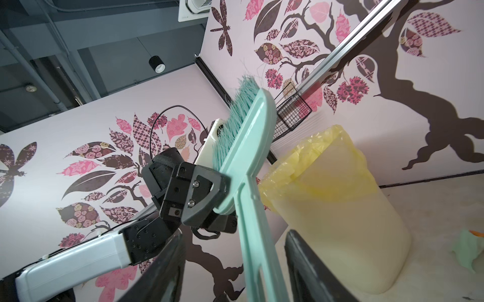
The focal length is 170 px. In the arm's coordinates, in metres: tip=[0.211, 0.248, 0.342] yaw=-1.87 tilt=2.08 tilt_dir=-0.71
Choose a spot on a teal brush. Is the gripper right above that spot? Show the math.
Teal brush: pixel (242, 144)
Where the gripper would land: (247, 262)
Error right in the image: about 0.043 m (measured in the arm's xy plane; from this camera angle, the point appears left of the landing spot)
Error up in the image: about 0.053 m
Image right, in the arm's axes = (cos(yaw), sin(yaw)) = (cos(-1.87), sin(-1.87)) = (-0.295, -0.956)
Image up, in the arm's axes = (-sin(yaw), cos(yaw)) = (0.956, -0.295)
Move = error right * image right + error up * image up = 0.043 * (-0.295, -0.956) + 0.053 * (0.956, -0.295) = (0.038, -0.057) m
New position = tip + move = (0.211, 0.248) + (0.038, -0.057) = (0.249, 0.191) m
Distance to move = sqrt(0.038^2 + (-0.057)^2) = 0.069 m
Lined up (within 0.02 m)? 0.069 >= 0.02, so no
